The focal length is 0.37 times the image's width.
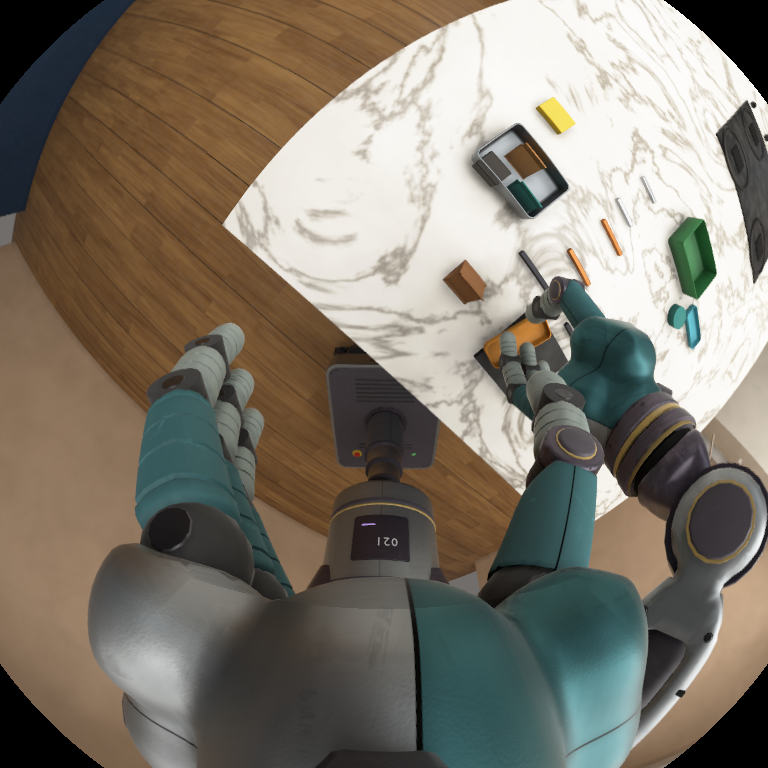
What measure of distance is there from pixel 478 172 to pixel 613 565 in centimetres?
287.6

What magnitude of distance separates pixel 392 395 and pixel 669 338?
1086mm

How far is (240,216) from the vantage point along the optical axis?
0.367 metres

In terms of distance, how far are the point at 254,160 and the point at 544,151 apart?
1.339 m

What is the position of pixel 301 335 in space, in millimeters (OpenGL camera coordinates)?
(-434, 255, -1452)

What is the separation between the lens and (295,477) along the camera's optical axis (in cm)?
200.6

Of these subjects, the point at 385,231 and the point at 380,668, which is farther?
the point at 385,231

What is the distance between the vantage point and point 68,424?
112.0cm

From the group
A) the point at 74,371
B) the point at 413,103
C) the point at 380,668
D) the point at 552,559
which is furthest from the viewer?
the point at 74,371

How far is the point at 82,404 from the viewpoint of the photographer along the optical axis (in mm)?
1288

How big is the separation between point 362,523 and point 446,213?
735mm

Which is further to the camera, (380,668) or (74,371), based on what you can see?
(74,371)

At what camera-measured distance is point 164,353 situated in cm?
150.9

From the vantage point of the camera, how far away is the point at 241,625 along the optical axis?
3.1cm

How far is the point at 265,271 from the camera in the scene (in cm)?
127.9

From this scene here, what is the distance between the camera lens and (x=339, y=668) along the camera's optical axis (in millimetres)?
21

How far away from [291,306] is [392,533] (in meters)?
1.159

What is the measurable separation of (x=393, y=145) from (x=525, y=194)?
20.3 cm

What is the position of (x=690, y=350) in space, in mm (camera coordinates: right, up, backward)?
(817, 89, -443)

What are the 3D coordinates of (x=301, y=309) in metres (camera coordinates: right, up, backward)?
(-0.419, 0.378, -1.381)

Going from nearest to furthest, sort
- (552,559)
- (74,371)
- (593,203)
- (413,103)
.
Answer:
(552,559) → (413,103) → (593,203) → (74,371)

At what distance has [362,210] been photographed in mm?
369

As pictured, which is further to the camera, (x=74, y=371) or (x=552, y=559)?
(x=74, y=371)
